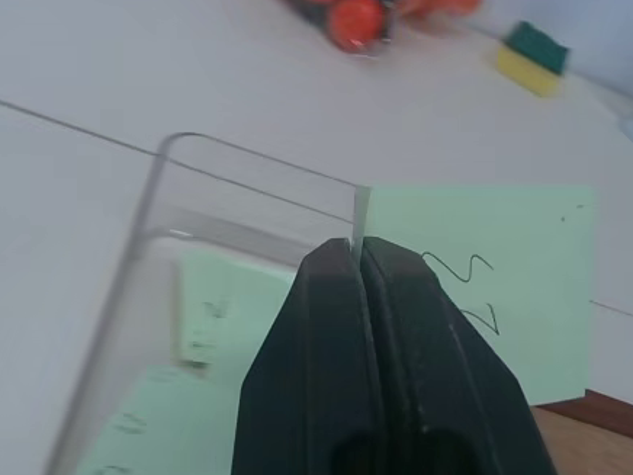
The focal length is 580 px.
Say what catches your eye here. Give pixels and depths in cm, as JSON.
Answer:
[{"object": "note", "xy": [498, 291], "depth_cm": 12.1}]

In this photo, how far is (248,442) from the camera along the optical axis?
62 millimetres

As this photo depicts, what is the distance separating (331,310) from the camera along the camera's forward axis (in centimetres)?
7.3

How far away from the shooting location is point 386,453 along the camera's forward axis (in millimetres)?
63

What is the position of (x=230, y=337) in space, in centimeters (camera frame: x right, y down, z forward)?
(-3.4, 3.9, 22.6)

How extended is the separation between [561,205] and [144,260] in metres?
0.162

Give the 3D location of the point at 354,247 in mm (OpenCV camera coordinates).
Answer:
(6, 2, 99)

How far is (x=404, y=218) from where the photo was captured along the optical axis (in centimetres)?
11.5

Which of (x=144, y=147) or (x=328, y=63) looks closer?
(x=144, y=147)

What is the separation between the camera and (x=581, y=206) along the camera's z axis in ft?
0.461

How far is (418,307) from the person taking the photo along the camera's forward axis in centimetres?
7.3

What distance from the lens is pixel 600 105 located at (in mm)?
643

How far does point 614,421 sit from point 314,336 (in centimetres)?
25.7

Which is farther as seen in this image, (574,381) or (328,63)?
(328,63)

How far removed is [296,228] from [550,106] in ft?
1.320

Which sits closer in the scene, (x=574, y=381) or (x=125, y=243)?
(x=574, y=381)

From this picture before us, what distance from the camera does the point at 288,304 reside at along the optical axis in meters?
0.078

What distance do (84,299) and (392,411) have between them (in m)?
0.175
